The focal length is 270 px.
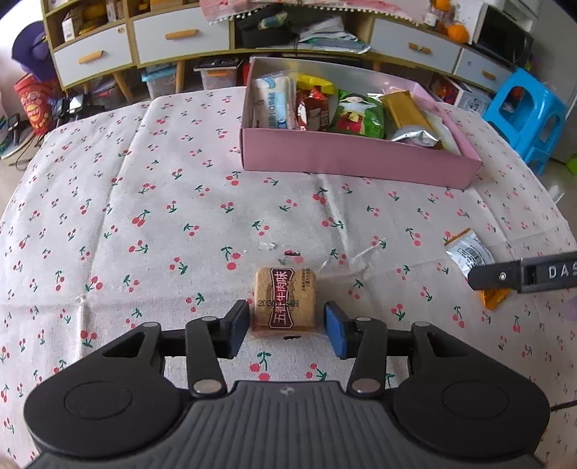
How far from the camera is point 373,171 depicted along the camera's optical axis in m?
0.234

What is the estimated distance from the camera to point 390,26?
0.735 m

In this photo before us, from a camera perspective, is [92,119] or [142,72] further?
[142,72]

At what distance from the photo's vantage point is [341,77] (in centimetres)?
32.1

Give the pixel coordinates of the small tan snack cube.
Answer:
[285, 303]

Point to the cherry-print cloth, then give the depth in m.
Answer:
[144,202], 0.206 m

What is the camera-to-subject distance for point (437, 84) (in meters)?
1.130

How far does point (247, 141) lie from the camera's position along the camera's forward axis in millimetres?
203

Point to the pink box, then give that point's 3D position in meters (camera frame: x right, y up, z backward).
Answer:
[353,159], at (0.059, 0.075, -0.222)

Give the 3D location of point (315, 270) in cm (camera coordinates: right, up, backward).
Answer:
(2.0, -1.7, -18.2)

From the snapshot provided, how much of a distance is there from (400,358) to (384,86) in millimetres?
365

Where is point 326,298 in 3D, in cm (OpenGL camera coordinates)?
(2.6, -3.5, -17.0)

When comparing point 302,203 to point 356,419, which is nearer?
point 356,419

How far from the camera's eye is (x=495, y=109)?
901mm

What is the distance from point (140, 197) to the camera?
0.209 m

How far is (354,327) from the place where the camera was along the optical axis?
10.0 centimetres

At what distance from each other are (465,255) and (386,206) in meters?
0.083

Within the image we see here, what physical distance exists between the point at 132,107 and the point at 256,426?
1.328 ft

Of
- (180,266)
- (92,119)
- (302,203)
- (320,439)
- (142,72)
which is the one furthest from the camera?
(142,72)

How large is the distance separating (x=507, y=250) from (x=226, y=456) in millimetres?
301
